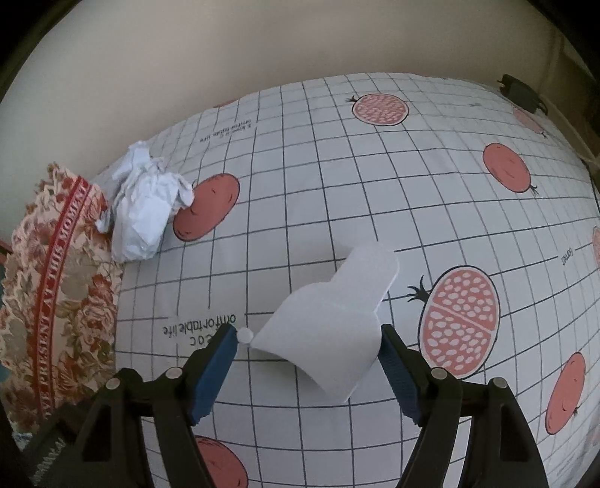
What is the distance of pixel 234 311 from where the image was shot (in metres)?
0.144

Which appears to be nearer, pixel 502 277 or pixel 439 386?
pixel 439 386

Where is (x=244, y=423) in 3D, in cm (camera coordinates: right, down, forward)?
(-3.7, 9.9, 11.5)

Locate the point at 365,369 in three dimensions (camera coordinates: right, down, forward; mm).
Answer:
(28, 47, 94)

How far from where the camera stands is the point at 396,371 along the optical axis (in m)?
0.081

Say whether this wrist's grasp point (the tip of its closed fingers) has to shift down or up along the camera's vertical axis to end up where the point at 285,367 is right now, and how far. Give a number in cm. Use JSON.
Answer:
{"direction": "down", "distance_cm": 2.3}

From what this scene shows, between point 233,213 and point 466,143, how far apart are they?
0.744ft

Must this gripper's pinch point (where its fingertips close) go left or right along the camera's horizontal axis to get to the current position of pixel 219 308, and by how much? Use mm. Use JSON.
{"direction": "left", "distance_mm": 58}

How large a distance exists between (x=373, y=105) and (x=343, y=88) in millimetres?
57

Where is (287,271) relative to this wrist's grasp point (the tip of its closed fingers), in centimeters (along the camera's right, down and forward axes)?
(-1.1, -3.2, 1.8)

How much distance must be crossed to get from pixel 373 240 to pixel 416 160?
87mm

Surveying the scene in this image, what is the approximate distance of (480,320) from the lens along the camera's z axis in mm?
111

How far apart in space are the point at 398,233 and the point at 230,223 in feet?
0.399

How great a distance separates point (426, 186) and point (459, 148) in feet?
0.231

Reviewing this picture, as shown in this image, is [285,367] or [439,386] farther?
[285,367]

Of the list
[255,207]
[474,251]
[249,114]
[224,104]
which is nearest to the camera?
[474,251]

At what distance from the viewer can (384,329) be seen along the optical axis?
4.00 inches

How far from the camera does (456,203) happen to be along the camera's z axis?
142 millimetres

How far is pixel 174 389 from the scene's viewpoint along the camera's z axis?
0.061m

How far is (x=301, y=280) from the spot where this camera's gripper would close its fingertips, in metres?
0.030

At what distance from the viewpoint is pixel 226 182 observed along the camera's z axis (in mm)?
188

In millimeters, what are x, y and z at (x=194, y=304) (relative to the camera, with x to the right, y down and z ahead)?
(-78, 29, 151)

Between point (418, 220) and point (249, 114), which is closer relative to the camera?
point (418, 220)

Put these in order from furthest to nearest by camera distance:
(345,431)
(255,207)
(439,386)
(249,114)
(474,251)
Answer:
(249,114), (255,207), (474,251), (345,431), (439,386)

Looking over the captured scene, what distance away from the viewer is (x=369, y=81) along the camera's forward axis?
217 millimetres

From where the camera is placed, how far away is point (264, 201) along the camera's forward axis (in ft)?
0.561

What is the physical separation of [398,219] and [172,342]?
18.3 centimetres
